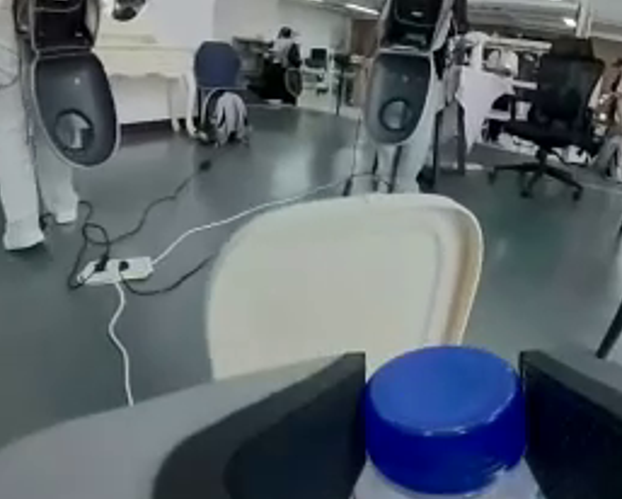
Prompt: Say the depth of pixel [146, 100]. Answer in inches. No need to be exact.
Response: 125 inches

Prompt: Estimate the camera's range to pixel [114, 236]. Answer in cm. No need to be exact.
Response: 154 centimeters

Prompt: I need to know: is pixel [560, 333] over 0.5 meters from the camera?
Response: yes

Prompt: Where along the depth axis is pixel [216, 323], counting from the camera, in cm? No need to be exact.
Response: 21 centimeters

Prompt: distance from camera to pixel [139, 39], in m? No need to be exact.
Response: 2.82 meters

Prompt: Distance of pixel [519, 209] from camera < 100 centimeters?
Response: no

